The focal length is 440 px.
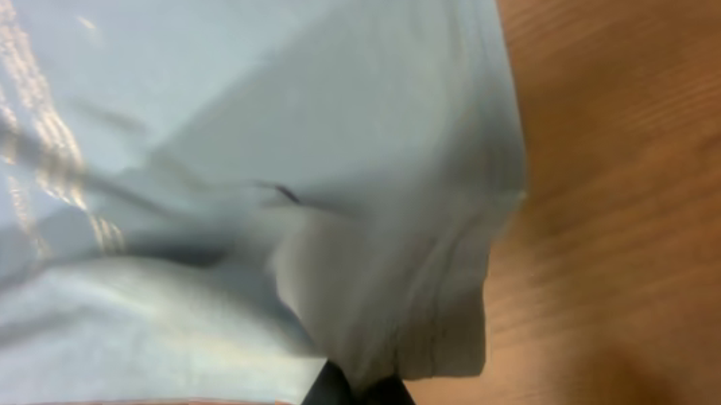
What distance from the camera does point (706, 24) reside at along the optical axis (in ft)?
0.560

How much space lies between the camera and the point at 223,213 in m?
0.245

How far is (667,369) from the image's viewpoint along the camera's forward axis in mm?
214

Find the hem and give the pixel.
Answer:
[388,284]

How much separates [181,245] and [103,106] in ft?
0.291

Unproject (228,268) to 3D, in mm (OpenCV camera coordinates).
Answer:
(-77, 39, 253)

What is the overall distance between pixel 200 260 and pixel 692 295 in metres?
0.256

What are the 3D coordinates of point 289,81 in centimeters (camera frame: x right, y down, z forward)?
(-3.5, -5.9, 21.5)

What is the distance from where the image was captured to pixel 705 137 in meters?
0.182

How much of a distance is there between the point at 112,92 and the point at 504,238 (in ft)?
0.729

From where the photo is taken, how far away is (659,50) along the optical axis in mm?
176

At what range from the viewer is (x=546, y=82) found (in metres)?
0.189

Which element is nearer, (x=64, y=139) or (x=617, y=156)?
(x=617, y=156)

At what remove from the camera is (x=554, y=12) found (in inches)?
7.12

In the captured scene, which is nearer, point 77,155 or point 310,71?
point 310,71

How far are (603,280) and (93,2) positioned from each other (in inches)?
11.44

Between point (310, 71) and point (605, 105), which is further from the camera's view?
point (310, 71)

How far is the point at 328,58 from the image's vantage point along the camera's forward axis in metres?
0.207
